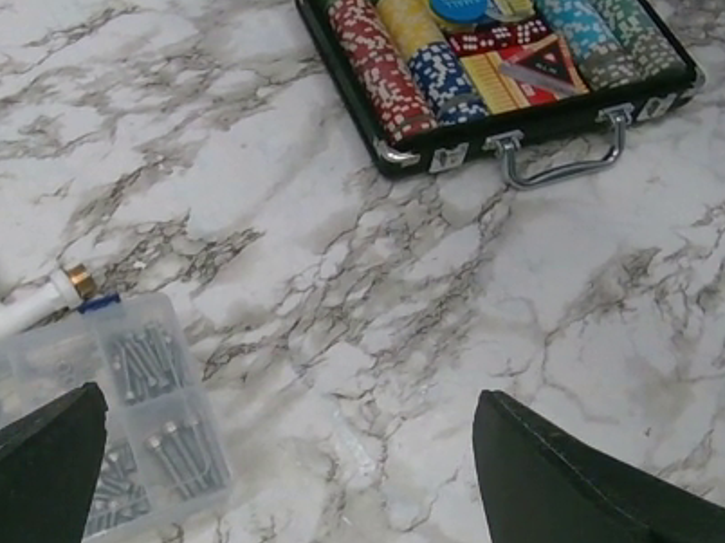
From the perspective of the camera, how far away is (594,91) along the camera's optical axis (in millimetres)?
589

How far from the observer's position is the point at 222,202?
527mm

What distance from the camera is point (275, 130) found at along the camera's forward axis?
569 millimetres

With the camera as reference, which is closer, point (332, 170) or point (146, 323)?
point (146, 323)

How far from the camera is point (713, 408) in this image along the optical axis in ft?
1.65

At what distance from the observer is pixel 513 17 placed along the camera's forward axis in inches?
24.91

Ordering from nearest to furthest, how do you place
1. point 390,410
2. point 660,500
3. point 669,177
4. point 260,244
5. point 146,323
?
point 660,500
point 146,323
point 390,410
point 260,244
point 669,177

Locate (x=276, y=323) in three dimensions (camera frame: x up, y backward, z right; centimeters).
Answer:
(-3.6, -48.4, -5.9)

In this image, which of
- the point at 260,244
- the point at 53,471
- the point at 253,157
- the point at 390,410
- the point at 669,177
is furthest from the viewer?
the point at 669,177

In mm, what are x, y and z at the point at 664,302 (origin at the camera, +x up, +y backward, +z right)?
(-24, -543, 226)

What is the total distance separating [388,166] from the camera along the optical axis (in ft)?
1.77

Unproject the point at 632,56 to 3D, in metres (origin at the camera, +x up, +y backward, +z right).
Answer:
(0.179, -0.617, 0.225)

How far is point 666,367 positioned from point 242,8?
0.46 m

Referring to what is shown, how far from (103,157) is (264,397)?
227 millimetres

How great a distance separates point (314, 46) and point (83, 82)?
193 millimetres

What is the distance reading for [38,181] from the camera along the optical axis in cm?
51.3

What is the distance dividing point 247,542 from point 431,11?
1.476 ft

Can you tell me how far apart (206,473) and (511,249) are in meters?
0.28

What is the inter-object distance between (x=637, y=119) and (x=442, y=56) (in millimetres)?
178

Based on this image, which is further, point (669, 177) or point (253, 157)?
point (669, 177)

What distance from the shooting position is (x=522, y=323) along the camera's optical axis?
0.51 m

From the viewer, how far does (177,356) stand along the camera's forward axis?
421 millimetres

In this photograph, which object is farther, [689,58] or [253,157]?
[689,58]
